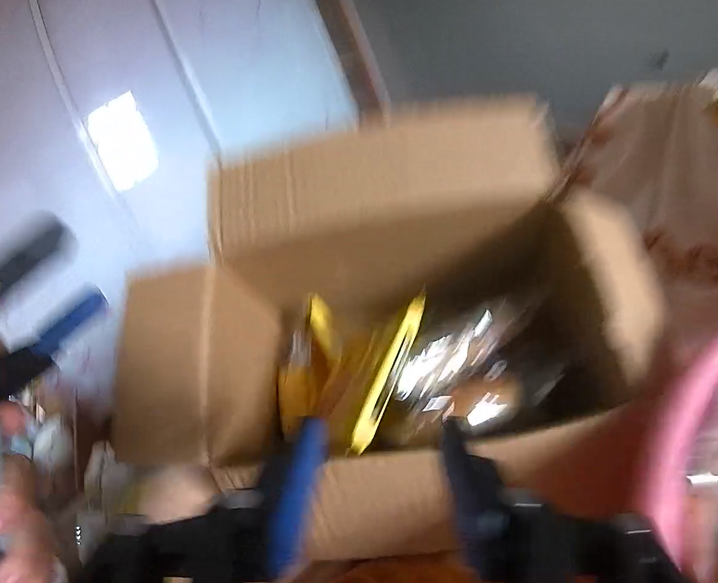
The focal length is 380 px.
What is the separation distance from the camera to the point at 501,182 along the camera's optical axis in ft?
0.689

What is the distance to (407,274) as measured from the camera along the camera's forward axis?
279 mm

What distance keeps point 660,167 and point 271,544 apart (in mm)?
653

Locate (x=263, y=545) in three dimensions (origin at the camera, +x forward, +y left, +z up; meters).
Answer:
(0.062, 0.020, -0.050)

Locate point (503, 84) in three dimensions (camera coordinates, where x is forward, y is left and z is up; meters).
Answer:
(2.346, -1.028, 1.554)

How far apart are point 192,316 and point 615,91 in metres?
0.931

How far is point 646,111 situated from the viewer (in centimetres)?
51.5

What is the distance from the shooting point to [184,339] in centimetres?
22.7

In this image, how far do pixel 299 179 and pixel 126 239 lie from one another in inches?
24.97

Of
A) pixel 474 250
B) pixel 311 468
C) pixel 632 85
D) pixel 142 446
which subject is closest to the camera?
pixel 311 468

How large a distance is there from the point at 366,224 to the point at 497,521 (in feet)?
0.596

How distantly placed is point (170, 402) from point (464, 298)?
0.242 m

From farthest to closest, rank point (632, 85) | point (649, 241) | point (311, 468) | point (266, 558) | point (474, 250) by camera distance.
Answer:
point (632, 85)
point (649, 241)
point (474, 250)
point (311, 468)
point (266, 558)

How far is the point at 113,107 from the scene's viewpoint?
0.654m

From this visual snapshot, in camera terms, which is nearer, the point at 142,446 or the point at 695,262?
the point at 142,446

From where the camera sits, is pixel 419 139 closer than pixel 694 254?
Yes

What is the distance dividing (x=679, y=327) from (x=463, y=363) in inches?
9.85

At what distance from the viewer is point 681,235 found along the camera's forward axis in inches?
13.39

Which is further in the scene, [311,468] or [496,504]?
[311,468]

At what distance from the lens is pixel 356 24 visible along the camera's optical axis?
2.550 m

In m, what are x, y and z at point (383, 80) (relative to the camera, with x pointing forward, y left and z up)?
(3.045, -0.195, 1.920)

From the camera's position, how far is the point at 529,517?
0.062 m

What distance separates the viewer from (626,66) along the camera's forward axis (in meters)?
1.569
